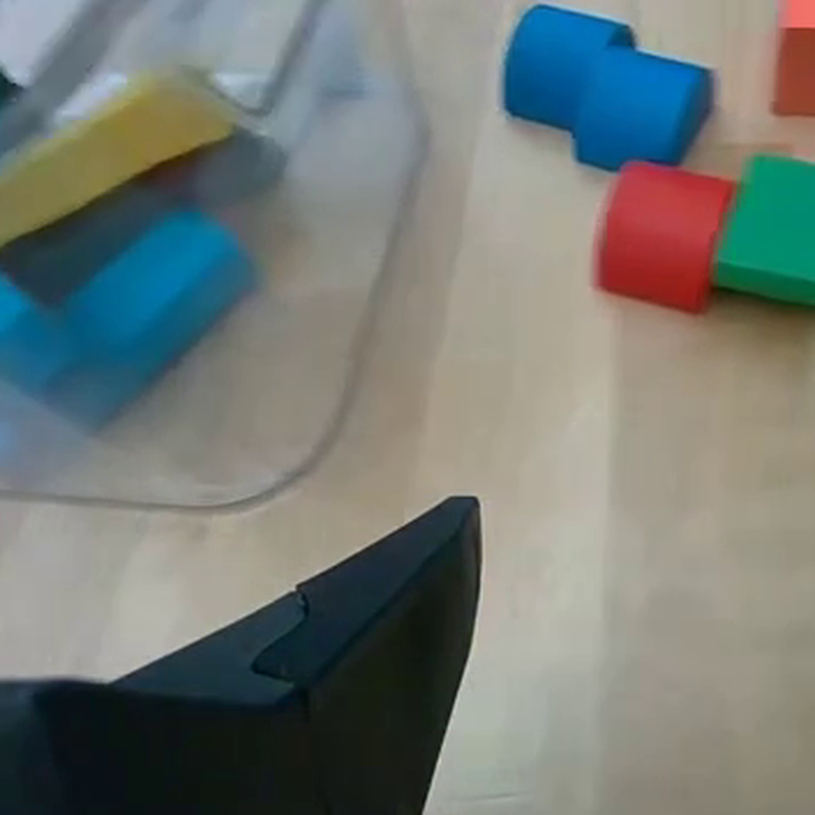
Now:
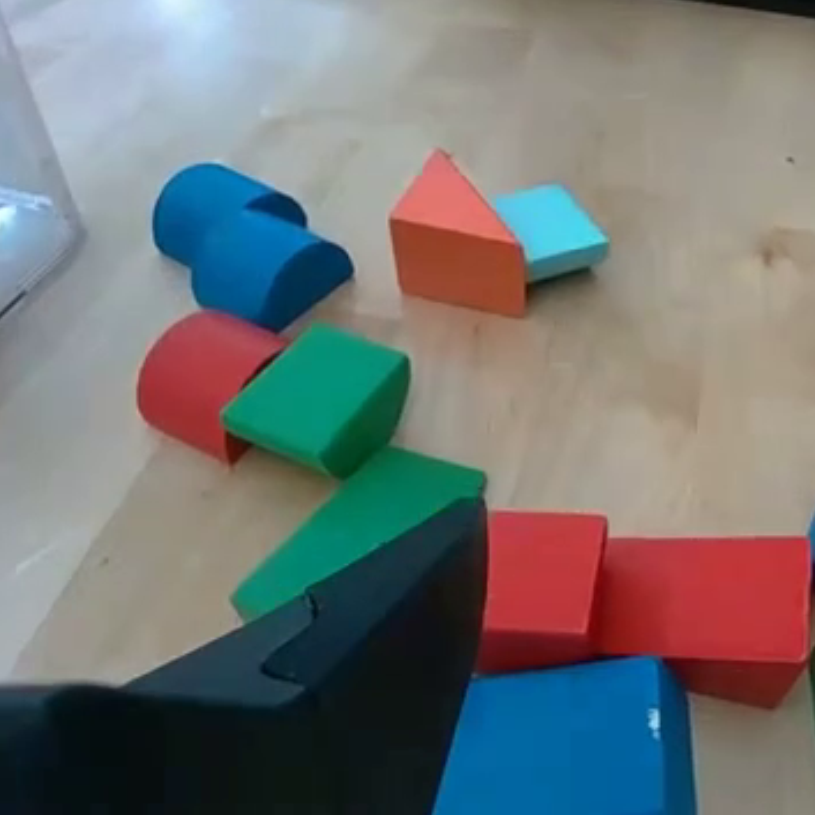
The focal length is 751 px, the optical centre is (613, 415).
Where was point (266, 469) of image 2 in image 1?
[737, 315]
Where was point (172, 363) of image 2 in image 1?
[637, 221]
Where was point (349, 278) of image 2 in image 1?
[714, 107]
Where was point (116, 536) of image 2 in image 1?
[631, 399]
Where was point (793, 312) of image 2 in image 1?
out of view
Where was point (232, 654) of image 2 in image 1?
on the gripper
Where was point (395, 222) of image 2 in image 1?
[788, 31]
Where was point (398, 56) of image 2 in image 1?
out of view
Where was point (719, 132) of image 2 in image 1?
out of view
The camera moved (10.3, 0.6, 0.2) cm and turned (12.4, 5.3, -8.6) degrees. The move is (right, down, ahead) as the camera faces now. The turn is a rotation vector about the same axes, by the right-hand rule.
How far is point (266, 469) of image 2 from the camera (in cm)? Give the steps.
Match in image 1: (737, 315)
Lens distortion: small
With the camera's turn undone = (737, 315) rotated by (-12.4, -5.3, 8.6) degrees = (667, 492)
Parallax in x = 667 - 266 = 401 px
Pixels from centre = 667 - 613 = 54 px
Depth = (focal length × move right - pixels from centre × move ahead) / parallax = (751 × 10.3 - 54 × 0.2) / 401 = (7735.3 - 10.8) / 401 = 7724.5 / 401 = 19.3 cm
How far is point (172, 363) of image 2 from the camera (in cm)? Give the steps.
Match in image 1: (637, 221)
Lens distortion: small
With the camera's turn undone = (637, 221) rotated by (-12.4, -5.3, 8.6) degrees = (584, 388)
Parallax in x = 584 - 172 = 412 px
Pixels from centre = 584 - 613 = -29 px
Depth = (focal length × move right - pixels from centre × move ahead) / parallax = (751 × 10.3 - (-29) × 0.2) / 412 = (7735.3 - (-5.8)) / 412 = 7741.1 / 412 = 18.8 cm
